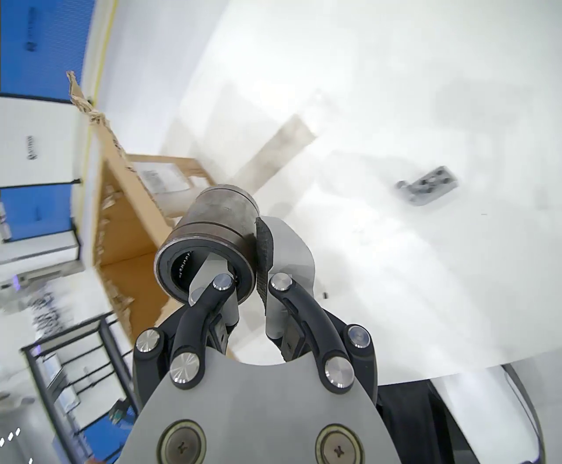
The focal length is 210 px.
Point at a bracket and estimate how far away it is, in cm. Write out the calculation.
Position in the image: (427, 186)
Edges: (423, 176), (432, 201)
Apparent size = √((432 - 423)² + (201 - 176)²) = 27 px
Real size ≈ 2.6 cm
Depth = focal length · real size / apparent size = 210 · 2.6 / 27 = 20.2 cm
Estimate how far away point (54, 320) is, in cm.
400.2
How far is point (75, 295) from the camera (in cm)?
430.7
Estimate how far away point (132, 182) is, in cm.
26.9
